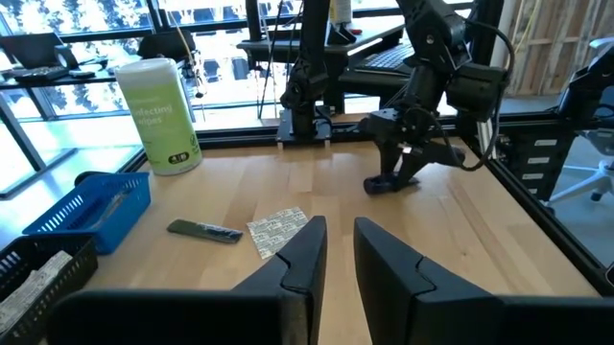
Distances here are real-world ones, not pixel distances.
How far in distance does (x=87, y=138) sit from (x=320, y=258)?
375.1 centimetres

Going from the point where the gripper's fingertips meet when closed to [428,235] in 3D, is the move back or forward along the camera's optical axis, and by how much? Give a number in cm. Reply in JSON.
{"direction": "forward", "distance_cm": 33.2}

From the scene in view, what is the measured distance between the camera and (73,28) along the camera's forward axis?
3033 millimetres

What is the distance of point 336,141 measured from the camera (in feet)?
2.339

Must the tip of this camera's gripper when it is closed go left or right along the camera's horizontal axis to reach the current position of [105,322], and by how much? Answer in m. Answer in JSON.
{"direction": "left", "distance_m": 0.034}

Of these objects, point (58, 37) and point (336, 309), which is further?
point (58, 37)

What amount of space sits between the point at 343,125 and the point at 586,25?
3.500 meters

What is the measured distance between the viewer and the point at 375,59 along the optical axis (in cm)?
99.4

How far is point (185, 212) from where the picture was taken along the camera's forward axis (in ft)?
1.738

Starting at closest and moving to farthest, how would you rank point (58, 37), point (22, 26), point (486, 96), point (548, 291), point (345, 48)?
point (548, 291) → point (486, 96) → point (345, 48) → point (58, 37) → point (22, 26)

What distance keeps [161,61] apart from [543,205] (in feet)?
2.253

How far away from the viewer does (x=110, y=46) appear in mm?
3101

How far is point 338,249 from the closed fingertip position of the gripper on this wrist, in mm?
333

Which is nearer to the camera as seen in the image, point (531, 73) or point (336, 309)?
point (336, 309)

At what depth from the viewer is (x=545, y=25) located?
9.471 ft

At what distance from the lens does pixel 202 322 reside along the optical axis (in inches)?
1.40

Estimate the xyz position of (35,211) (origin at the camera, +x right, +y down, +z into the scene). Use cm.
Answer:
(-183.4, 23.8, 204.9)

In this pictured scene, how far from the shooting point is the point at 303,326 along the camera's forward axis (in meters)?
0.050

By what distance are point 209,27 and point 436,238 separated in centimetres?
333.4

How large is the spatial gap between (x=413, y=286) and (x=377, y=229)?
3.3 centimetres

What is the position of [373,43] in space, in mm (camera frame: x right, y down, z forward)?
(217, -450, 1053)

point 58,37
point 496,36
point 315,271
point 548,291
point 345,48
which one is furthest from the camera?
point 58,37

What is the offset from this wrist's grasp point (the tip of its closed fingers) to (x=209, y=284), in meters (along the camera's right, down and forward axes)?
(-0.138, 0.120, 0.286)

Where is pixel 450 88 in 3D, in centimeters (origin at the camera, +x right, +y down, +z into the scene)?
(20.8, -12.9, 45.8)

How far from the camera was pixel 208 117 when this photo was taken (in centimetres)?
317.9

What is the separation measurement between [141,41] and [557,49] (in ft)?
12.038
